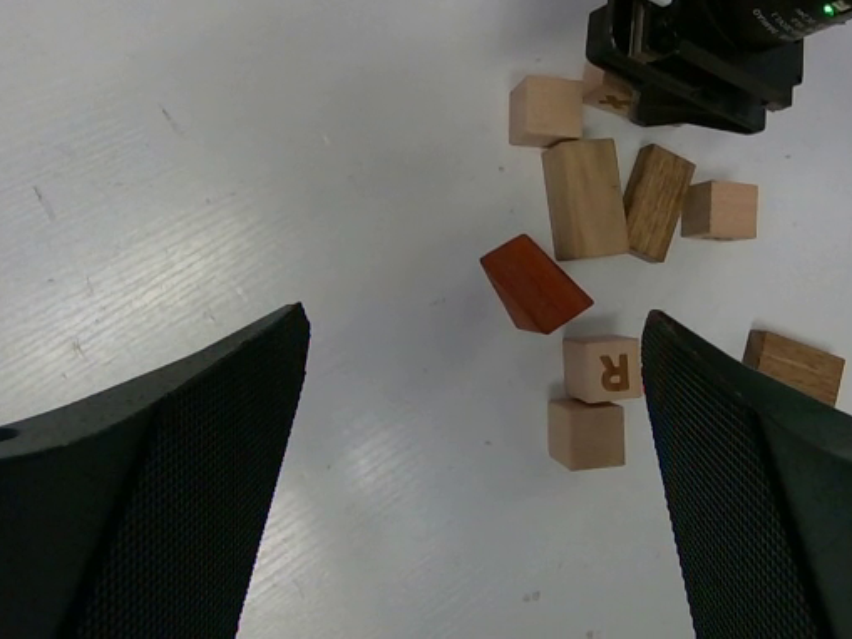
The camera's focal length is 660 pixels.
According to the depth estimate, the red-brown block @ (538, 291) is 12.7 inches from the camera.
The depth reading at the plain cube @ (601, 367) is 12.8 inches.
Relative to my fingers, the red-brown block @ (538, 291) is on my right.
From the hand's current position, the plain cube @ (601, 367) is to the right.
